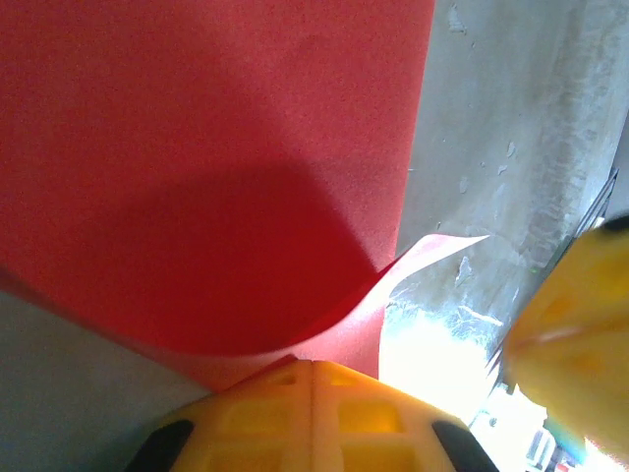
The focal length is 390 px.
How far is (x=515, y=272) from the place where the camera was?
23.9cm

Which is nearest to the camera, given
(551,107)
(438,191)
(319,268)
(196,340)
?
(196,340)

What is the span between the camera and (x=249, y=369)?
0.079 metres

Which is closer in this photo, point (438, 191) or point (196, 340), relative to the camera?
point (196, 340)

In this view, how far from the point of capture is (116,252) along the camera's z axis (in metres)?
0.052

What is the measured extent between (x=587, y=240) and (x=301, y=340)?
0.074m

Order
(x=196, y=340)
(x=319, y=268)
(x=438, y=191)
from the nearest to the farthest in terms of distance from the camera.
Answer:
1. (x=196, y=340)
2. (x=319, y=268)
3. (x=438, y=191)

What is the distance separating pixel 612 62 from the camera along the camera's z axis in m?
0.288

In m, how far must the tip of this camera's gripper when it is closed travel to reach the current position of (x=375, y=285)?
0.031

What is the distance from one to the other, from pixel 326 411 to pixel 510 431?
1.408 ft

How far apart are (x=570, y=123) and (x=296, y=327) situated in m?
0.246

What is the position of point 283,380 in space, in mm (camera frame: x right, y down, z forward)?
(-5, 29, 81)

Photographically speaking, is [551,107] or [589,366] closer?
[589,366]

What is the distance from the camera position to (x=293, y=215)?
0.076 m

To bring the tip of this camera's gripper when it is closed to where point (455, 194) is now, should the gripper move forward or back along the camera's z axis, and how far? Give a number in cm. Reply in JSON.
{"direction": "forward", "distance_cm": 4.0}

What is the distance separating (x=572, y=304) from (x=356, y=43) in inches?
2.93

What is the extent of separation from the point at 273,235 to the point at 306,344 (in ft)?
0.104

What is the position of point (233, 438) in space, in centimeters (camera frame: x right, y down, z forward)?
(-1.2, 3.1, 6.0)

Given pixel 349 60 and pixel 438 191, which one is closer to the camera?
pixel 349 60

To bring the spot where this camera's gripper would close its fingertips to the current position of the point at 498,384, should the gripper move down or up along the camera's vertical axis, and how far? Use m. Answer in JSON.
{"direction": "down", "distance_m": 0.080}

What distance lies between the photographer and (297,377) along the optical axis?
81 mm

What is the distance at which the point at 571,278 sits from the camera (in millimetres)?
91

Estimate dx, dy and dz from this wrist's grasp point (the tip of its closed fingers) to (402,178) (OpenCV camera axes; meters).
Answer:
(0.024, -0.050, 0.008)

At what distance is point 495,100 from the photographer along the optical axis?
138 millimetres

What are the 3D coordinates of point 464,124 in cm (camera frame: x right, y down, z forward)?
(5.0, -3.7, 12.4)

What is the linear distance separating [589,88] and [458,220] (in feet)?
0.637

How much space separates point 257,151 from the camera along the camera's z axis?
65 mm
